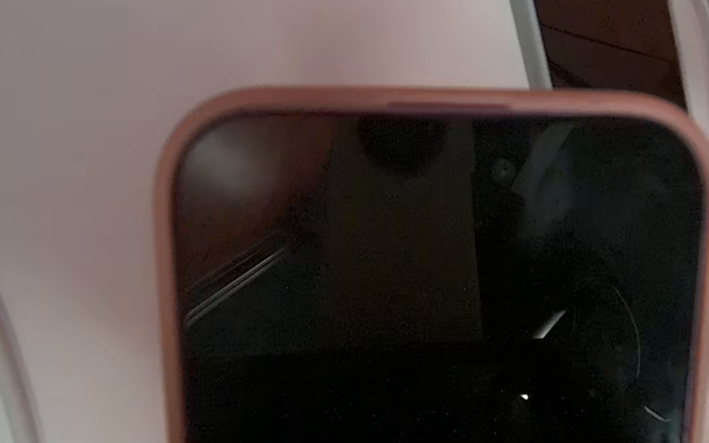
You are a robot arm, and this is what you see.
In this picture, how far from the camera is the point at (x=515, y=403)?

Somewhere near 78 mm.

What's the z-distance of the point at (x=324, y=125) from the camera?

Its depth is about 76 mm.

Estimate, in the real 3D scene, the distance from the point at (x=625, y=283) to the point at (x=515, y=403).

Estimated: 21 mm.

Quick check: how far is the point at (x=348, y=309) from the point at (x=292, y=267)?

Estimated: 9 mm.

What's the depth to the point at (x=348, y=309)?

Depth: 79 mm.

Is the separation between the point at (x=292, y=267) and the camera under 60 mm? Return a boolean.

false

